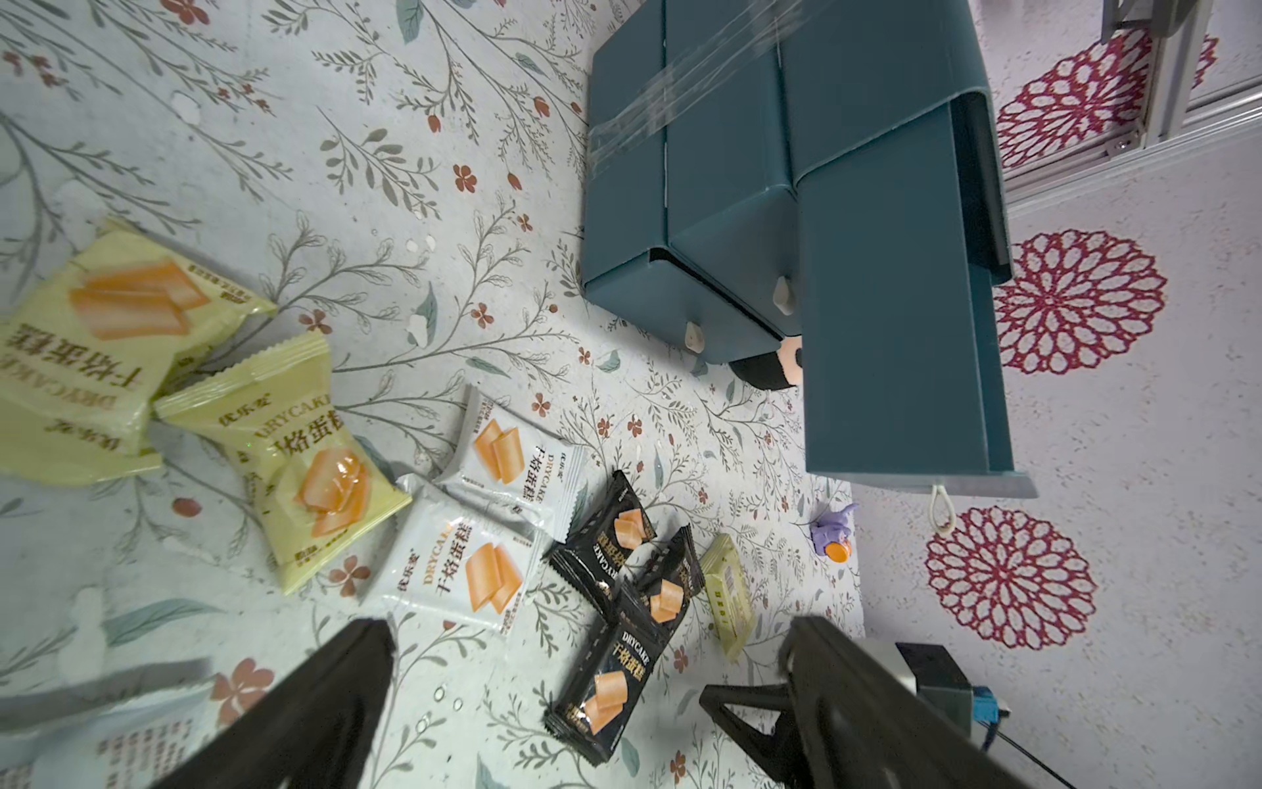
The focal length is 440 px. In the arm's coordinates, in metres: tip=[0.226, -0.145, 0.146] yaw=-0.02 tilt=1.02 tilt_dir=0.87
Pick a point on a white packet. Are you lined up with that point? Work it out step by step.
White packet: at (506, 448)
Spot straight below the gripper: (377, 581)
Gap right in the image ≈ 0.057 m
Gap up in the image ≈ 0.057 m
Image right, in the arm's axes = (cos(yaw), sin(yaw)) = (cos(-0.02), sin(-0.02)) = (1.000, -0.020)
Image up, in the arm's axes = (-sin(yaw), cos(yaw)) = (0.020, 1.000)
Move = gap right × image right + gap up × image up = 0.057 × (1.000, -0.020) + 0.057 × (0.020, 1.000) = (0.058, 0.056) m
Goal = tip + move = (0.226, -0.145) + (0.058, 0.056) = (0.284, -0.089) m
Length of the move = √(0.058² + 0.056²) = 0.081 m
Lined up (within 0.02 m)? 0.081 ≥ 0.02, so no
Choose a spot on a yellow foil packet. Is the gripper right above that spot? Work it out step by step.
Yellow foil packet: at (112, 333)
Spot straight below the gripper: (377, 581)
Gap right in the image ≈ -0.090 m
Gap up in the image ≈ 0.074 m
Image right, in the arm's axes = (cos(yaw), sin(yaw)) = (cos(-0.02), sin(-0.02)) = (1.000, -0.020)
Image up, in the arm's axes = (-sin(yaw), cos(yaw)) = (0.020, 1.000)
Move = gap right × image right + gap up × image up = -0.090 × (1.000, -0.020) + 0.074 × (0.020, 1.000) = (-0.089, 0.076) m
Goal = tip + move = (0.226, -0.145) + (-0.089, 0.076) = (0.137, -0.069) m
Length of the move = √((-0.089)² + 0.076²) = 0.117 m
Lined up (within 0.02 m)? 0.117 ≥ 0.02, so no
